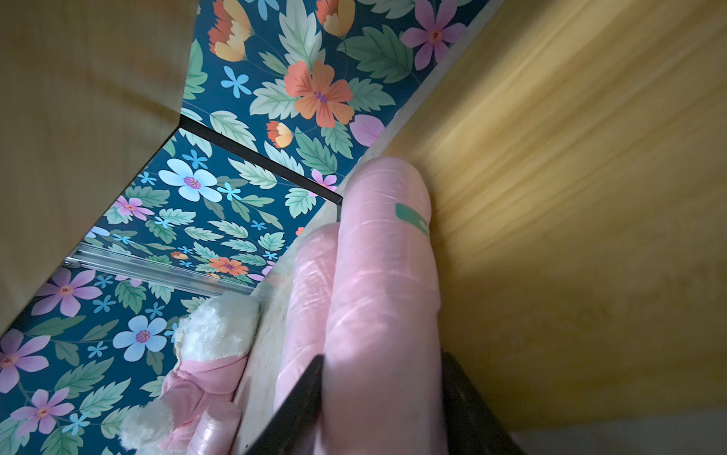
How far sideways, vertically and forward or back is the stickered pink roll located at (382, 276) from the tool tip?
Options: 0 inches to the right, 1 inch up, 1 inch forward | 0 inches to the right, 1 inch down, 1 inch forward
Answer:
0 inches to the right, 1 inch up, 1 inch forward
